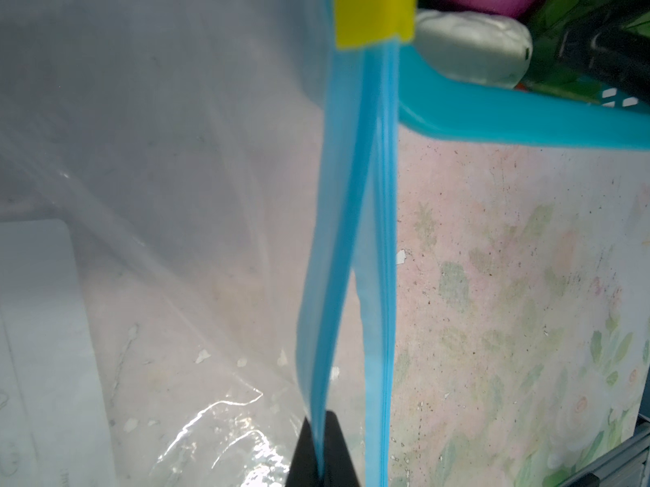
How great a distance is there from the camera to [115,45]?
12.5 cm

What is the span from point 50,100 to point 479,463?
0.423 m

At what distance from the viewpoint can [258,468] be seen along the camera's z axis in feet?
0.562

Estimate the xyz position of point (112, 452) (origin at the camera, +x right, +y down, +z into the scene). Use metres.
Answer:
(-0.114, 0.105, 0.135)

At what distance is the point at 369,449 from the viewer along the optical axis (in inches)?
8.06

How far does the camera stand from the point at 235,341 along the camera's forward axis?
0.158m

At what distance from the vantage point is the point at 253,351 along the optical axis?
163 millimetres

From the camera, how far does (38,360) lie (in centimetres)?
12.0

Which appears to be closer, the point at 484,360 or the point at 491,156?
the point at 491,156

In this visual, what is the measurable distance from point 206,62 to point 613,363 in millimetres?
583

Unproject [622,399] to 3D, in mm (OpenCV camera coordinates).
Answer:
(462, 227, 417)

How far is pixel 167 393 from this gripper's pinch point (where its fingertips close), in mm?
103

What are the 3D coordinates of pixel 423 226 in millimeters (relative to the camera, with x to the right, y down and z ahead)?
(75, -11, 210)

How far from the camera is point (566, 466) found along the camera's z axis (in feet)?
1.203

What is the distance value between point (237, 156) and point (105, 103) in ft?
0.192

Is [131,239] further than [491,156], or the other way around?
[491,156]

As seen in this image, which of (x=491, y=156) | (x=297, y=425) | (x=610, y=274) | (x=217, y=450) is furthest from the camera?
(x=610, y=274)

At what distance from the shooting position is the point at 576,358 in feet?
1.110

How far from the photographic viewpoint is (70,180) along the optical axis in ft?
0.398

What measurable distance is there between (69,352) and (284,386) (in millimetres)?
115

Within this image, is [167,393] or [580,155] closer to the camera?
[167,393]

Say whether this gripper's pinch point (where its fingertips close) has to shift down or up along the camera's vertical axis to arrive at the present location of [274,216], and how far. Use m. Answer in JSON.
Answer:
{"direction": "up", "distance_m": 0.072}

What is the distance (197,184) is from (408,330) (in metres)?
0.178

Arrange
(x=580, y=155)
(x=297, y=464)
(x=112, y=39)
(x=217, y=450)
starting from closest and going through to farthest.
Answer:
(x=297, y=464) < (x=112, y=39) < (x=217, y=450) < (x=580, y=155)

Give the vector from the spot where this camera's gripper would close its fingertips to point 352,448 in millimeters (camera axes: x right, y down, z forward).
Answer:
(25, 92, 114)

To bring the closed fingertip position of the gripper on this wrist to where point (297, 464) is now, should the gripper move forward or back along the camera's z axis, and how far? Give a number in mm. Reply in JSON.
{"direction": "back", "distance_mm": 24}

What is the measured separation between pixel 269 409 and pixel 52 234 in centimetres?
14.6
